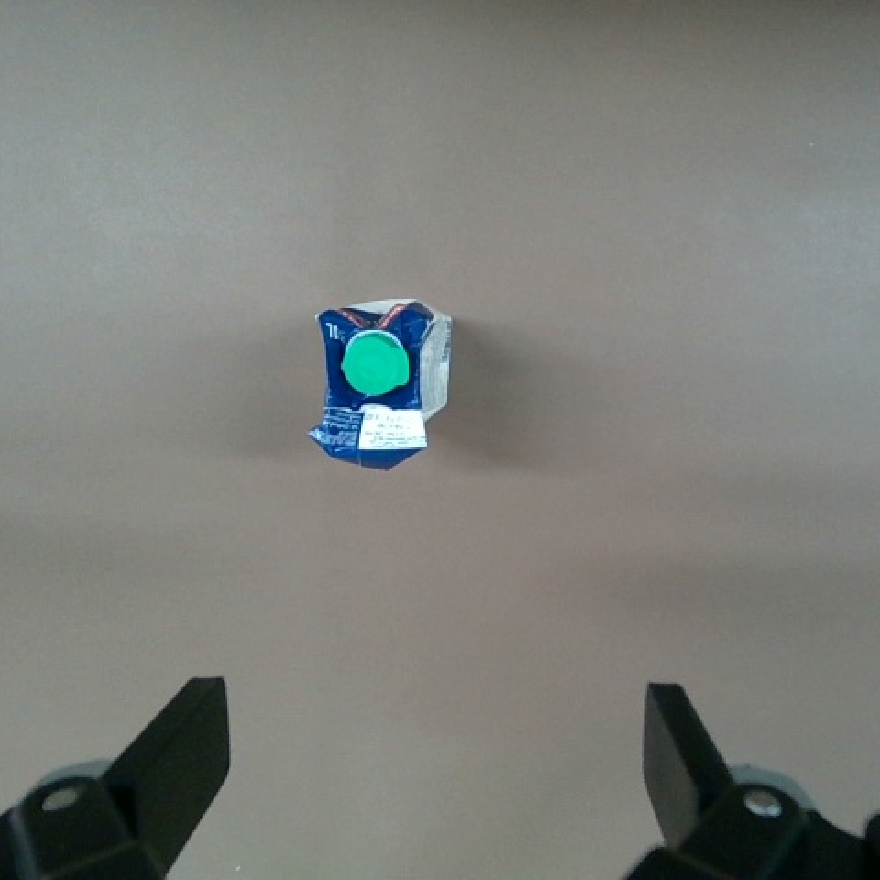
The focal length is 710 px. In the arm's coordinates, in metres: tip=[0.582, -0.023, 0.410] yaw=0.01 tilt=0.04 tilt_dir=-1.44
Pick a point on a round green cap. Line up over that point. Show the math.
Round green cap: at (373, 365)
Where the gripper would land: (469, 439)
Error right in the picture ≈ -0.046 m
Error up in the picture ≈ 0.068 m
Picture right, in the arm's axes = (cos(yaw), sin(yaw)) = (cos(0.01), sin(0.01)) = (1.000, 0.010)
Picture up, in the arm's axes = (-sin(yaw), cos(yaw)) = (-0.010, 1.000)
Move = error right × picture right + error up × picture up = -0.046 × (1.000, 0.010) + 0.068 × (-0.010, 1.000) = (-0.047, 0.068) m
New position = tip + move = (0.582, -0.023) + (-0.047, 0.068) = (0.535, 0.045) m
Distance to move = √((-0.047)² + 0.068²) = 0.083 m
Lined up before the move (within 0.02 m)? 0.083 ≥ 0.02, so no
